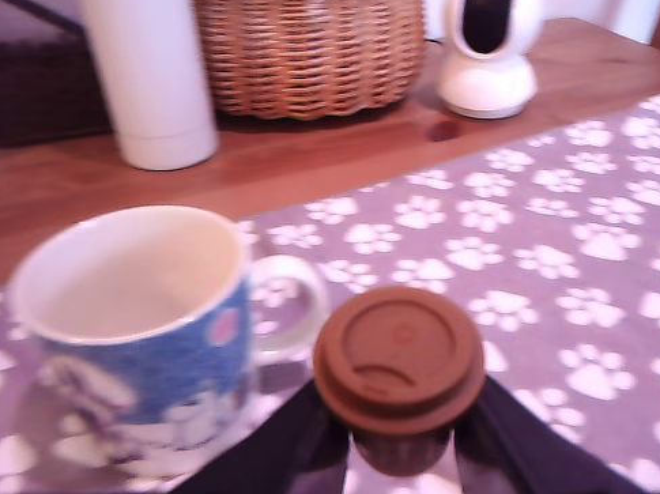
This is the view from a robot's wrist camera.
Q1. camera to the coffee cup near (138, 315) distance pls
[centimeters] Return JSON.
A1. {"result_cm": 28.3}

Q2. Depth comparison between pixel (327, 241) and pixel (521, 442): which is farther? Return JSON.
A2. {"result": "pixel (327, 241)"}

Q3. Tell which is farther away: pixel (359, 399) or pixel (392, 147). Return JSON.
A3. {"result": "pixel (392, 147)"}

